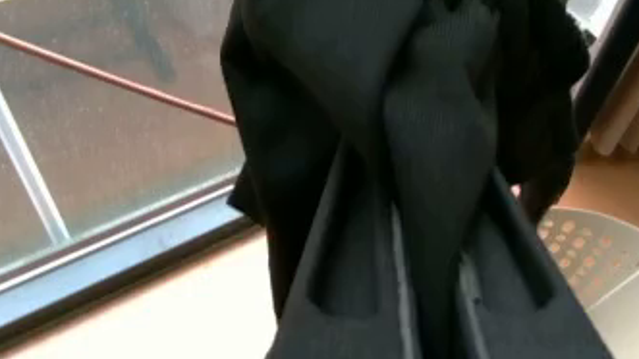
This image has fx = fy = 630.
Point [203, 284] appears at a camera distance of 1.25 meters.
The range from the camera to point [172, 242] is 1.25 meters.
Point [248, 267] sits 1.29 meters from the camera.
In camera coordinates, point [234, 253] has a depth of 1.31 meters.
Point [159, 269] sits 1.26 meters from the camera.
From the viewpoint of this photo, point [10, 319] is 1.11 meters away.
